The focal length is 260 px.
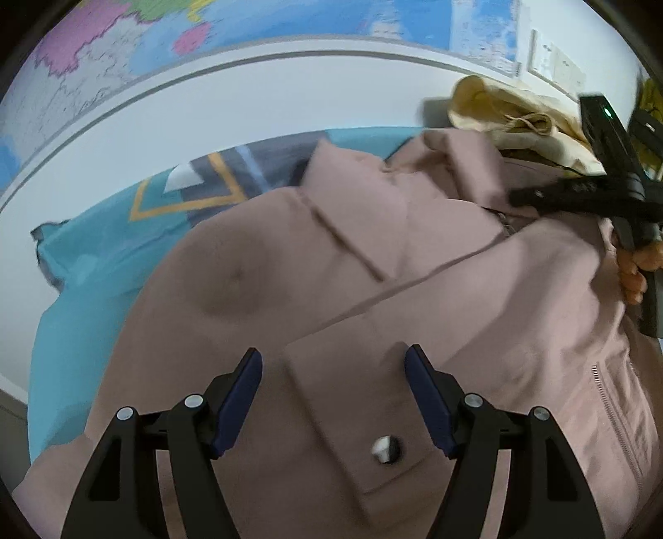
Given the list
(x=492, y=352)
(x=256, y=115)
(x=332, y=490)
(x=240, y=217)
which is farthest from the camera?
(x=256, y=115)

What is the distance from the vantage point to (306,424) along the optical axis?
10.5 cm

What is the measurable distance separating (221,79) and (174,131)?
72 millimetres

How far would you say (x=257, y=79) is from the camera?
0.592 ft

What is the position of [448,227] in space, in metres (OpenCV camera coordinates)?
(0.095, -0.047, 0.190)

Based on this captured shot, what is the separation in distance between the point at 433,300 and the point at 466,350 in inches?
1.40

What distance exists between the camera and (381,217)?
18.1 centimetres

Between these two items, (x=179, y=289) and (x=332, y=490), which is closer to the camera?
(x=332, y=490)

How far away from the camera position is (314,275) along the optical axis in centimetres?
15.3

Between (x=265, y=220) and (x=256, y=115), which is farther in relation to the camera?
(x=256, y=115)

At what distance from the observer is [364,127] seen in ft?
0.841

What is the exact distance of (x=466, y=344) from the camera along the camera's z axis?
12.7 cm

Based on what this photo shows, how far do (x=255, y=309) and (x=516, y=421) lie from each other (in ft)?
0.439

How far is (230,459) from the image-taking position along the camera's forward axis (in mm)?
90

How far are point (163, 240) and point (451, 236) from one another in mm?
284

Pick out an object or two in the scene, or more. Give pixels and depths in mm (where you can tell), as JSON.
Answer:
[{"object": "white snap button", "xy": [384, 447], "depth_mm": 97}, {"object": "teal patterned bedspread", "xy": [95, 257]}, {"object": "flat sleeve cuff", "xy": [331, 390], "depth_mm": 112}, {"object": "coloured map", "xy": [289, 25]}, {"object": "dusty-pink jacket", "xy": [414, 270], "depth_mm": 164}]

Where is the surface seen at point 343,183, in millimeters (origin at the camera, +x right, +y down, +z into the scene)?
(8, -80, 189)

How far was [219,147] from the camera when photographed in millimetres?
223
